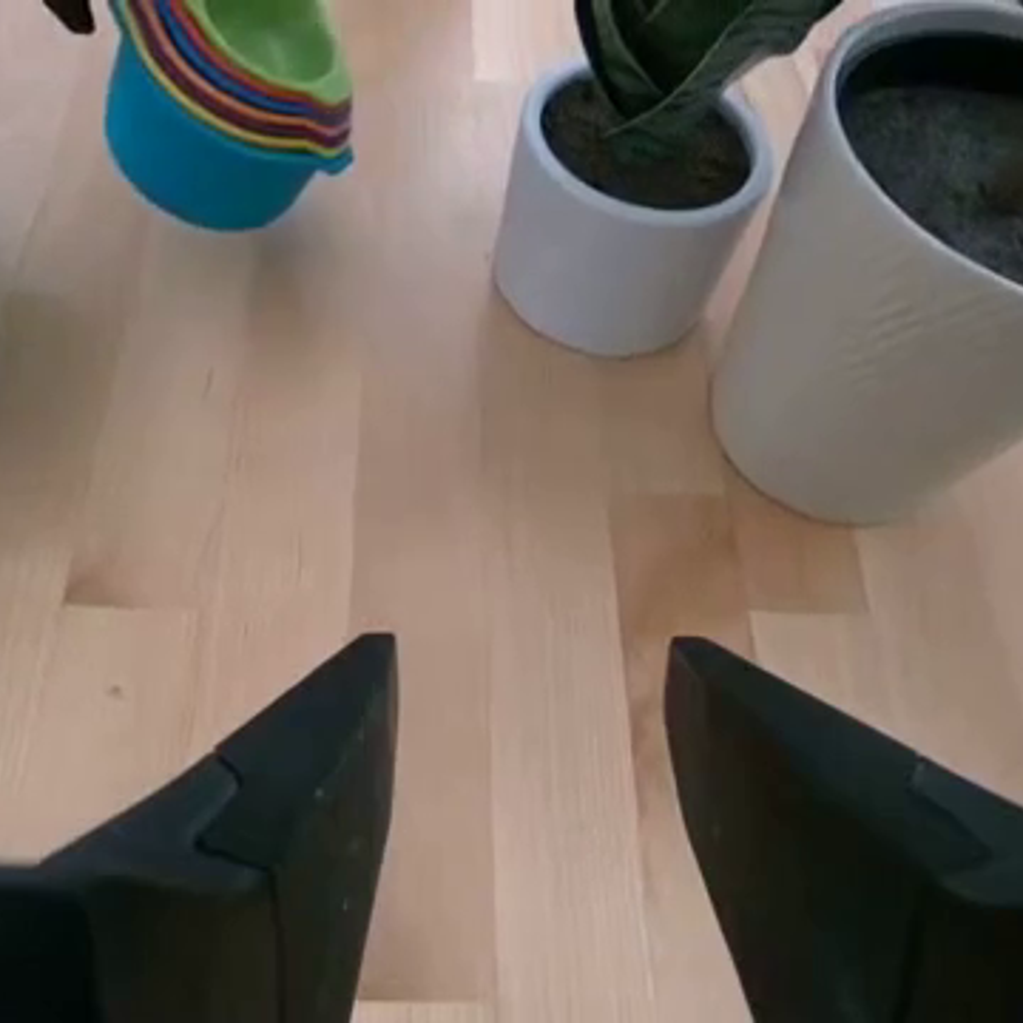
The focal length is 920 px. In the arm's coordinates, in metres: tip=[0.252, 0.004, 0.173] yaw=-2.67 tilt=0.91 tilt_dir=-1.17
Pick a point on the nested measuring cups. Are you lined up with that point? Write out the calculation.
Nested measuring cups: at (223, 103)
Spot straight below the gripper: (420, 902)
Offset right in the picture ≈ -0.072 m
Offset up in the picture ≈ 0.223 m
Picture right, in the arm's axes = (cos(yaw), sin(yaw)) = (cos(-2.67), sin(-2.67)) = (-0.891, -0.454)
Picture up, in the arm's axes = (-sin(yaw), cos(yaw)) = (0.454, -0.891)
Move = offset right × picture right + offset up × picture up = -0.072 × (-0.891, -0.454) + 0.223 × (0.454, -0.891) = (0.165, -0.166) m
Target = tip + move = (0.252, 0.004) + (0.165, -0.166) = (0.417, -0.162) m
Length of the move = √(0.165² + (-0.166)²) = 0.234 m
Lined up (within 0.02 m)? 0.234 ≥ 0.02, so no
